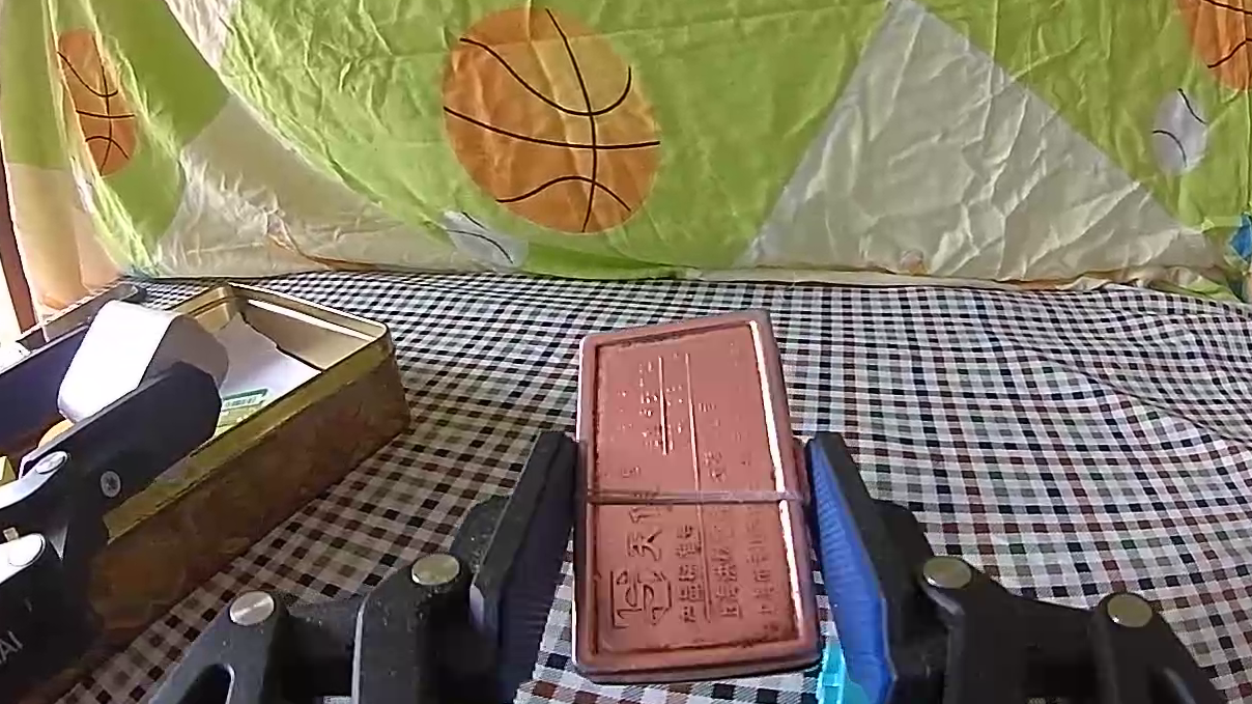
Width across the flat copper-coloured case, please. (Unit: millimetres)
Answer: That'd be about 41 millimetres.
Which is more close to camera, the tin or the flat copper-coloured case?
Answer: Pretty sure it's the flat copper-coloured case.
